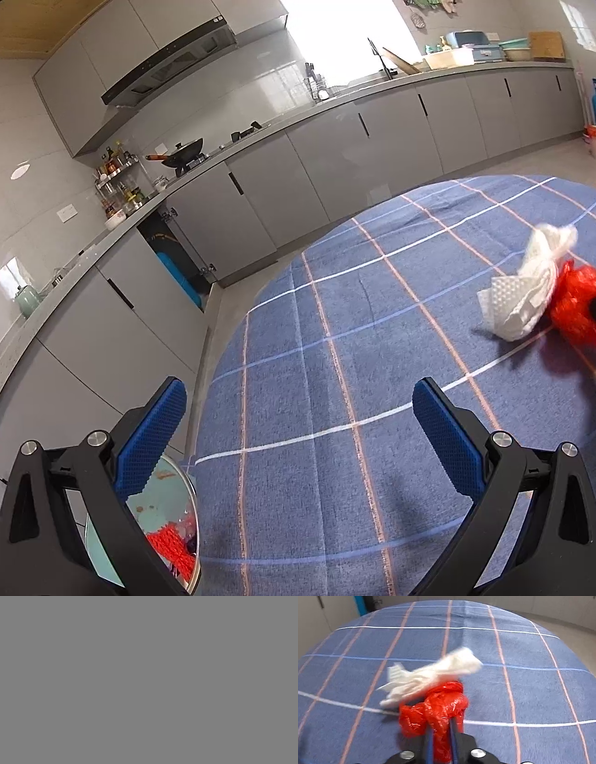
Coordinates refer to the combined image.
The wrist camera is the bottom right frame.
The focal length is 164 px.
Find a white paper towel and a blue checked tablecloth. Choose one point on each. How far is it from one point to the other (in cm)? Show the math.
White paper towel: pixel (431, 675), depth ≈ 15.1 cm
Blue checked tablecloth: pixel (494, 667), depth ≈ 22.2 cm
Difference across the image ≈ 8.7 cm
Depth difference = 22.2 − 15.1 = 7.1 cm
Straight-line distance = √(difference across the image² + depth difference²) = √(8.7² + 7.1²) = 11.2 cm
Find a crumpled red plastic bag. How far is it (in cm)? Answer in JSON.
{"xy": [438, 707], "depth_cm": 12.5}
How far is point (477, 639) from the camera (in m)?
0.269
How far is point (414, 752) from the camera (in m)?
0.080
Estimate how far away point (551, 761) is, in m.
0.125
